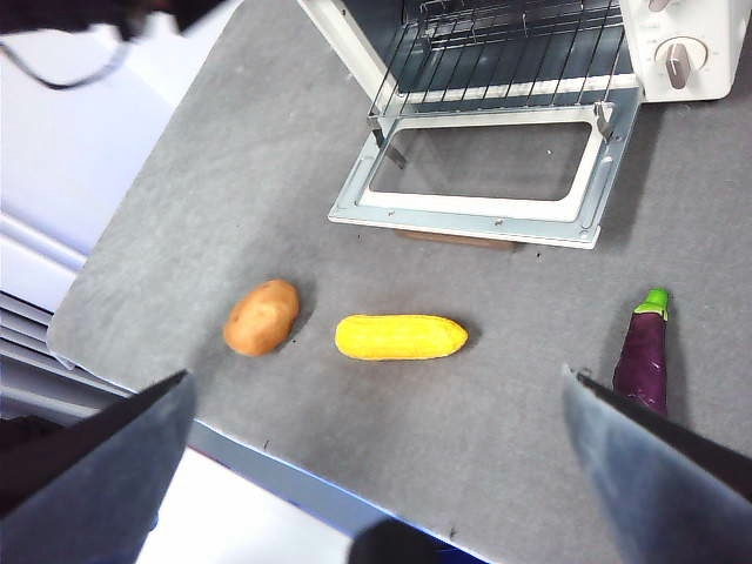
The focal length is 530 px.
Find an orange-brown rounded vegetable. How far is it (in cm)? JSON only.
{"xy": [260, 322], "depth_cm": 56.0}
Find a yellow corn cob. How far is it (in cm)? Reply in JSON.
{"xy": [367, 337], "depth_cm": 49.1}
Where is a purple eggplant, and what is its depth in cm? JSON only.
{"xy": [640, 369], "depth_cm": 36.8}
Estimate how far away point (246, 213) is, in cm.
73.6
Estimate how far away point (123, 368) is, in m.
0.72
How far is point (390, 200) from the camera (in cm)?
55.1
